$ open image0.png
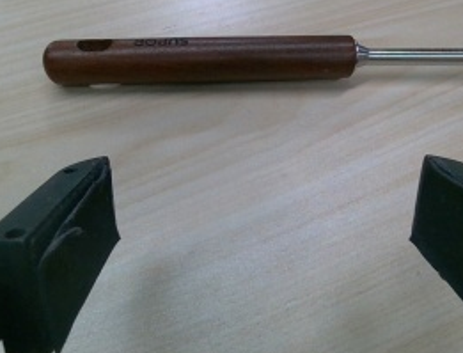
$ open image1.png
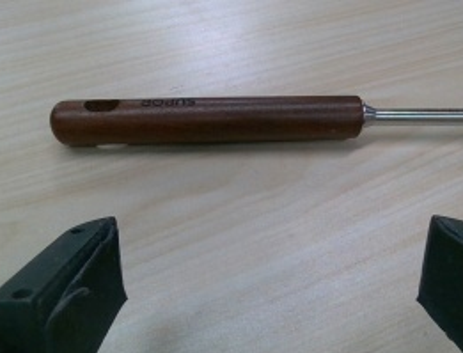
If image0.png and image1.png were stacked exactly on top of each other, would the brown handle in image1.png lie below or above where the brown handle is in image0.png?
below
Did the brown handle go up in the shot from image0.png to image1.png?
no
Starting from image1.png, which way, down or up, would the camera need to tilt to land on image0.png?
down
